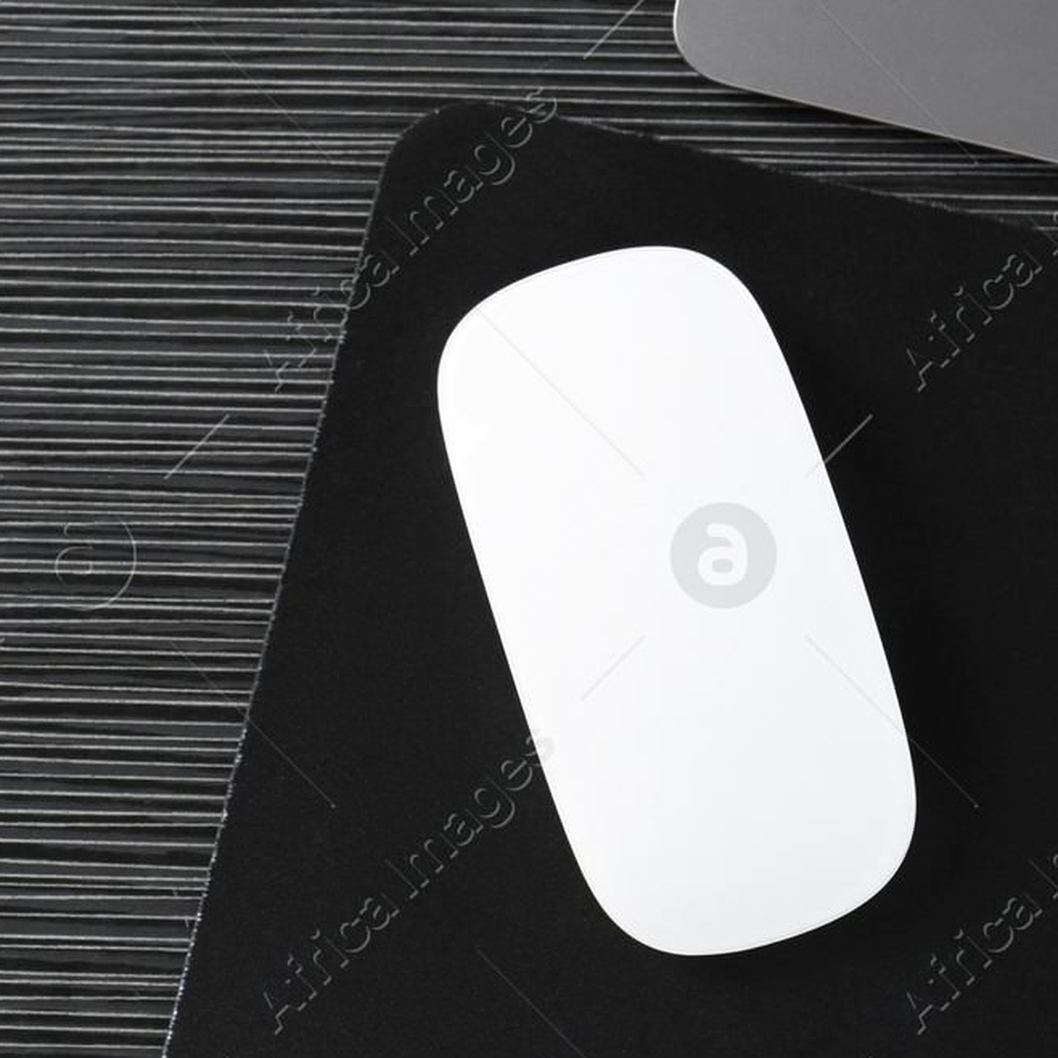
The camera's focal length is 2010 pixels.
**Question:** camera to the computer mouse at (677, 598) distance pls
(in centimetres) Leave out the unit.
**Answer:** 32.0

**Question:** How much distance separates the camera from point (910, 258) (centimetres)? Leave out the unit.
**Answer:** 36.3

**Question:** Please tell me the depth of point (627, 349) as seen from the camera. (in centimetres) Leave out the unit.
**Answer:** 33.3

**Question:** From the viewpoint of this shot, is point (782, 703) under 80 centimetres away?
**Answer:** Yep.

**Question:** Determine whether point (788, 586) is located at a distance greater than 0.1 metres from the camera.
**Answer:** Yep.

